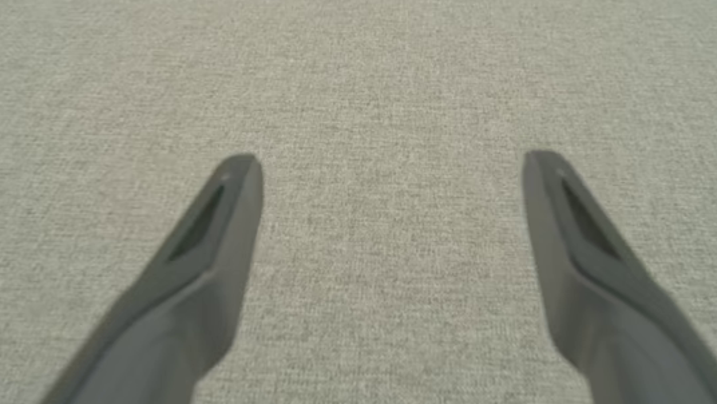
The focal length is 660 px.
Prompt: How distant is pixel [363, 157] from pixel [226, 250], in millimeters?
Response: About 164 millimeters.

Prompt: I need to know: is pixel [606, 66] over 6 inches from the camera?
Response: Yes

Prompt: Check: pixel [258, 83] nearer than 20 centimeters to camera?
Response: No

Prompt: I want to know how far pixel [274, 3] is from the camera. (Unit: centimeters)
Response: That's 35.2 centimeters.

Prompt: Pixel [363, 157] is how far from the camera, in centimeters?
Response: Maybe 25.2 centimeters.

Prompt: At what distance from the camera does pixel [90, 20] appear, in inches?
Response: 13.3 inches.

